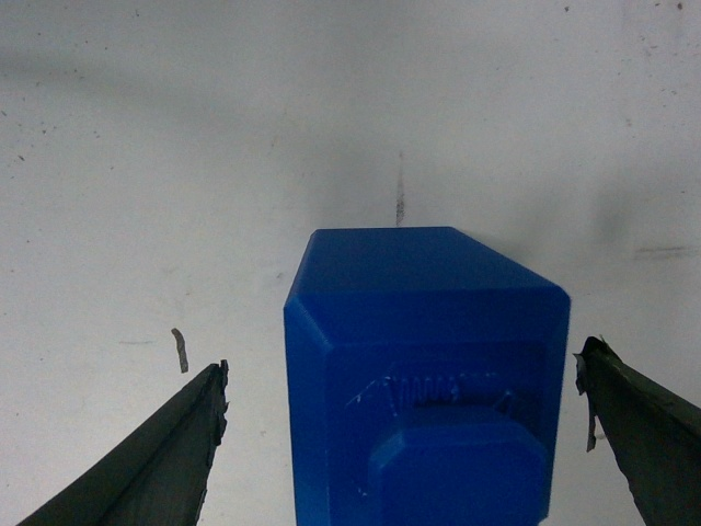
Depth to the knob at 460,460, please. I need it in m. about 0.059 metres
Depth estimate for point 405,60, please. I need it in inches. about 5.1 inches
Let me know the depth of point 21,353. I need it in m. about 0.139 metres
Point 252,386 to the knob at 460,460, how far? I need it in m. about 0.102 metres
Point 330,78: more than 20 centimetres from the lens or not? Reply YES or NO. NO
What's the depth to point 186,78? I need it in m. about 0.126 metres
